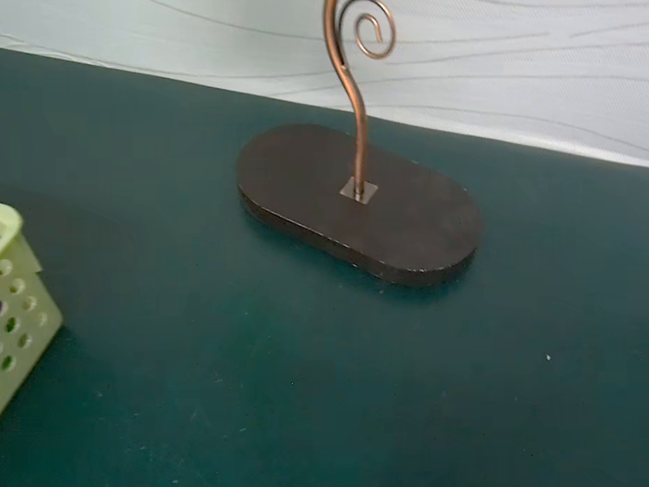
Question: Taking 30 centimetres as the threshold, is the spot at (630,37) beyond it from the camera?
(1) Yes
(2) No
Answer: 1

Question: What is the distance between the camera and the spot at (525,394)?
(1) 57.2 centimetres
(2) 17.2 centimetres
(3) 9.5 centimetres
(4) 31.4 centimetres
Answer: 4

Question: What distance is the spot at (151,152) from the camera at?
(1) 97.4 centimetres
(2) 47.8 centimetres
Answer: 2

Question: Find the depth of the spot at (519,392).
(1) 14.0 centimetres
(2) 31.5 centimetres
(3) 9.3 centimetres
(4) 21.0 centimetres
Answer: 2

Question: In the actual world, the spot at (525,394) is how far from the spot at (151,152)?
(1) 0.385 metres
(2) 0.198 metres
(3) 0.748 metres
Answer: 1

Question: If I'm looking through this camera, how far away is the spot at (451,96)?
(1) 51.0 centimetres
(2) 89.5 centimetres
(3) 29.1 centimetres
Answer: 1

